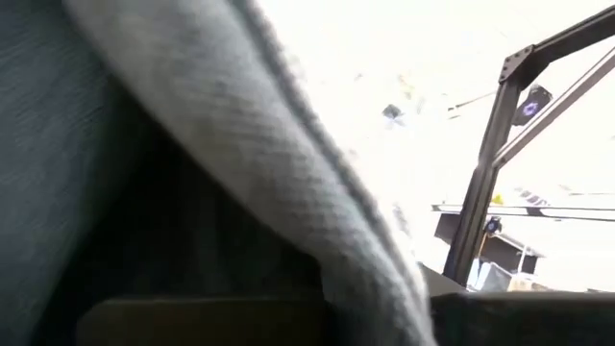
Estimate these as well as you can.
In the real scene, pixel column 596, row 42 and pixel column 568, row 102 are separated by 0.099 metres, point to point.
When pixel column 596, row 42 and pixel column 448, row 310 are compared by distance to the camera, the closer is pixel column 448, row 310.
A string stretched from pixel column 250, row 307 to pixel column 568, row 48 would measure 0.696 metres.
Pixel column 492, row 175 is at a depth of 0.545 metres.
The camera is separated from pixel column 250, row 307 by 0.035 metres.
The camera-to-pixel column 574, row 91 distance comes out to 0.482 metres.
